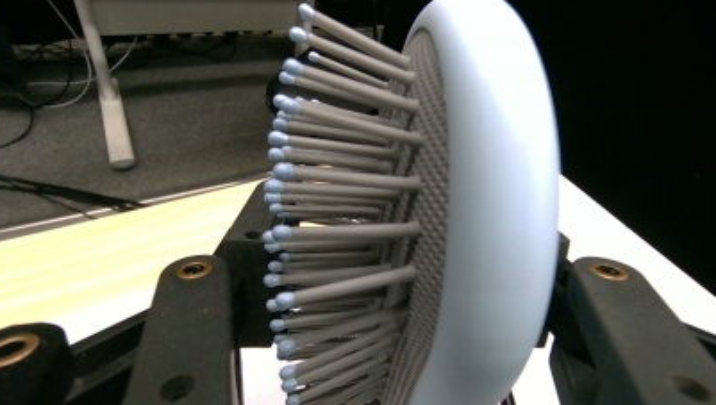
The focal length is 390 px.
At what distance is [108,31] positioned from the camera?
4.089 feet

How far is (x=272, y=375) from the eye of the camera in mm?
247

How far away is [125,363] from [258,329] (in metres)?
0.03

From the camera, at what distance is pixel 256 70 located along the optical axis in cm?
173.8

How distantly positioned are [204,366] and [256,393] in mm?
213

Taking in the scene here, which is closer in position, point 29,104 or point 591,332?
point 591,332

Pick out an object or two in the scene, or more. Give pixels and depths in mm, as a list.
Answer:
- pale blue hairbrush (484, 214): 59 mm
- grey ball-tipped bristles (343, 232): 76 mm

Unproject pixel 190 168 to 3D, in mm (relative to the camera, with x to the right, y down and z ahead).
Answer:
(-539, -109, 1239)

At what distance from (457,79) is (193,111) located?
1.55 meters

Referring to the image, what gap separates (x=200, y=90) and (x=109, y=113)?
0.36 meters

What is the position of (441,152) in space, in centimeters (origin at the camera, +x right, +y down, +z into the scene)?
(1.5, -0.9, 7.1)

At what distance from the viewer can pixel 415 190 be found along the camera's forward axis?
77 mm

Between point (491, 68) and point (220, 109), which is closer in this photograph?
point (491, 68)

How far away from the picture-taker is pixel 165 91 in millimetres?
1497

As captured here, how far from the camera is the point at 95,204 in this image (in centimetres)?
107.7

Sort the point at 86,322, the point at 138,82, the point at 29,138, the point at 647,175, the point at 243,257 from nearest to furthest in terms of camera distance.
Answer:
the point at 243,257 → the point at 86,322 → the point at 647,175 → the point at 29,138 → the point at 138,82

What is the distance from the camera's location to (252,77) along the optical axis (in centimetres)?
168.6

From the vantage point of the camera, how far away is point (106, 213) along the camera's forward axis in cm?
106.4
